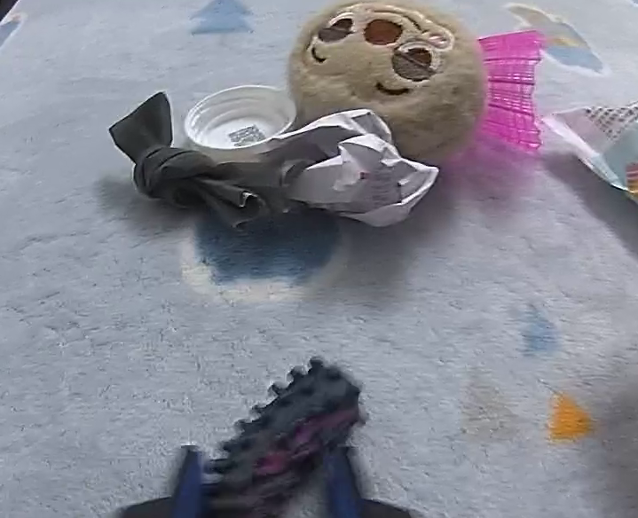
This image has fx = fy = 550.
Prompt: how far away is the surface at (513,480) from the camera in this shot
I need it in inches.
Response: The camera is 5.0 in from the surface at (513,480).

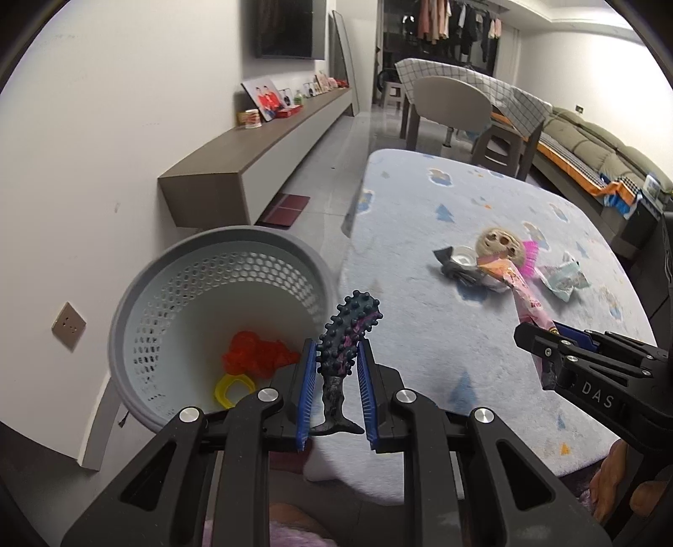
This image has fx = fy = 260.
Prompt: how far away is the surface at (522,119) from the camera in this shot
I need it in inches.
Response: The camera is 33.7 in from the surface at (522,119).

